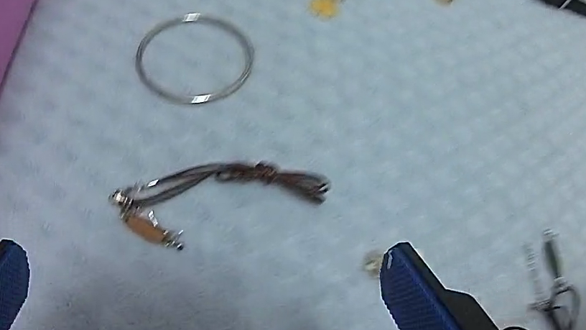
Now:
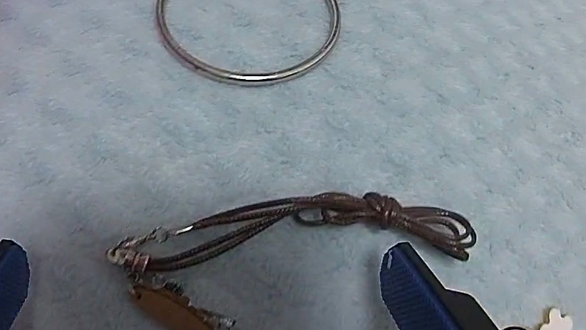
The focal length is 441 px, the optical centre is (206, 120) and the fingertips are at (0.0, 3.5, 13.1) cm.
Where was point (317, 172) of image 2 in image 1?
[231, 153]
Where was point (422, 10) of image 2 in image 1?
[312, 51]
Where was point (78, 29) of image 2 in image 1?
[87, 70]
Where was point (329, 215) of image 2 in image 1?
[235, 175]
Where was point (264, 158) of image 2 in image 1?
[200, 145]
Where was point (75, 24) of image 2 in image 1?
[85, 68]
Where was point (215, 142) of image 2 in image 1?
[171, 136]
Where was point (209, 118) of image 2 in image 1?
[168, 122]
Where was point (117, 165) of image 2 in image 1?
[114, 150]
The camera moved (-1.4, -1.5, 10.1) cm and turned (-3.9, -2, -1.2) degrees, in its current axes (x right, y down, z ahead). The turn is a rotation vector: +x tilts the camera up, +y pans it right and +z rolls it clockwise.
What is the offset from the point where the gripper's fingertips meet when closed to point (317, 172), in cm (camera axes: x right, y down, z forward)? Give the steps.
In image 1: (231, 153)
Lens distortion: small
With the camera's turn undone = (231, 153) rotated by (3.9, 2, 1.2) degrees = (246, 124)
Disparity in x = 246 - 317 = -71 px
Pixels from centre = 246 - 206 = 40 px
Depth = (focal length * move right - pixels from centre * move ahead) / disparity = (441 * (-1.4) - 40 * 10.1) / (-71) = (-617.4 - 404) / (-71) = -1021.4 / (-71) = 14.4 cm
Right of the camera = (x - centre x) * depth / focal length = (317 - 206) * 14.4 / 441 = 3.6 cm
Down from the camera = (y - centre y) * depth / focal length = (172 - 120) * 14.4 / 441 = 1.7 cm
From the fingertips = (right, down, depth) - fingertips = (3.6, 1.7, 14.4) - (0.0, 3.5, 13.1) = (3.6, -1.8, 1.3) cm
Between the fingers? no
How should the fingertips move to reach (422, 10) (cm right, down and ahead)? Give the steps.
In image 1: (312, 51)
Lens distortion: too large to triangulate
Estimated depth: about 17.3 cm
Right of the camera: about 9.5 cm
Down from the camera: about -4.8 cm
From the fingertips = (right, down, depth) - fingertips = (9.5, -4.8, 17.3) - (0.0, 3.5, 13.1) = (9.5, -8.3, 4.2) cm
Between the fingers? no
